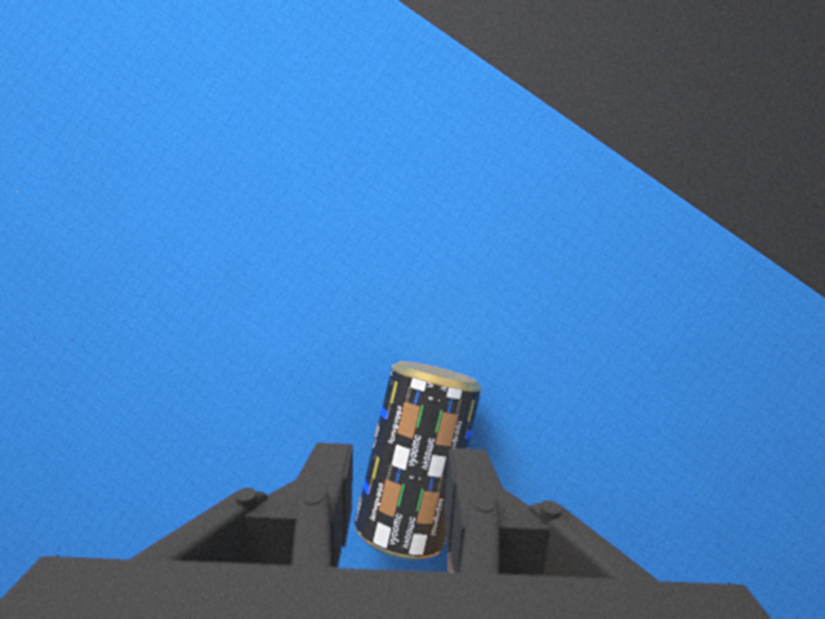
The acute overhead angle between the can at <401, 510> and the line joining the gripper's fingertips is 79 deg.
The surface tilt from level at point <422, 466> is 5 deg.
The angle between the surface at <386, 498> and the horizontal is 28 deg.
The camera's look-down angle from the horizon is 88 deg.
